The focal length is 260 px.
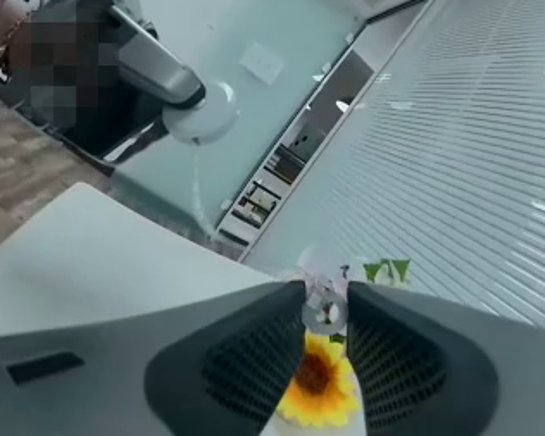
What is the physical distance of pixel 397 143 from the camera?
0.800 meters

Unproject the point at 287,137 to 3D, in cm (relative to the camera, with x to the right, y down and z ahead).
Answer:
(10.7, -65.6, 203.6)

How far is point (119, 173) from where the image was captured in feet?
6.413

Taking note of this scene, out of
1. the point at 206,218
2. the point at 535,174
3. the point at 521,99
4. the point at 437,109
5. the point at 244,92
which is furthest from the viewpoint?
the point at 206,218

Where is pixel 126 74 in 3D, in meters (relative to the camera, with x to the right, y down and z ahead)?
(-0.102, -0.089, 0.150)

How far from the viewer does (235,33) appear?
62.59 inches

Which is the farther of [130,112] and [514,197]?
[514,197]

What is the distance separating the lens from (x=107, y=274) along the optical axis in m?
0.297

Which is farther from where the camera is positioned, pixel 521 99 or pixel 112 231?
pixel 521 99

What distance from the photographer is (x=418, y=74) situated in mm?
839

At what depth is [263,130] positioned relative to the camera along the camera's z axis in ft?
6.355

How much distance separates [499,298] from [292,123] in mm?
1848

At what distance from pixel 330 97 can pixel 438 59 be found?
4.037 feet

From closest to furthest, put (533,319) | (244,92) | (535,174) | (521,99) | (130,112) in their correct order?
(130,112), (533,319), (535,174), (521,99), (244,92)

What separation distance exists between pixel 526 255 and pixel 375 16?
203.8 cm

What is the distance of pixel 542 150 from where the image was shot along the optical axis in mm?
355

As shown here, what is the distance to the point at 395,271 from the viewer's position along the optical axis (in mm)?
272

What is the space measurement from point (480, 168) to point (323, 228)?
0.576 m

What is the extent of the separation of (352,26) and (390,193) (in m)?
1.748

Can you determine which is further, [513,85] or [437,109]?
[437,109]

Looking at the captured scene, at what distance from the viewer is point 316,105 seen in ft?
6.366

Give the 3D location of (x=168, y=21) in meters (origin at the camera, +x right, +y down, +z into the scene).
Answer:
(-0.825, -1.343, 1.503)

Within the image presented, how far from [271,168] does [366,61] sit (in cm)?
123.8
